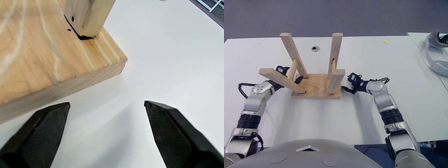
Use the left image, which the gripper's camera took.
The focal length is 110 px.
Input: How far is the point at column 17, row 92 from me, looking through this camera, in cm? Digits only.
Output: 7.5
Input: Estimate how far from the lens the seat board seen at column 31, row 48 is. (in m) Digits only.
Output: 0.092
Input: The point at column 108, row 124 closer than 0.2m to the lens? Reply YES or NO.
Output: YES
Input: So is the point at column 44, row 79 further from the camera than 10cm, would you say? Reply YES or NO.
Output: NO
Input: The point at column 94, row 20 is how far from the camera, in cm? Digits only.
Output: 10.3
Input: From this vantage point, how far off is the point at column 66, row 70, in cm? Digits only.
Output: 9.3
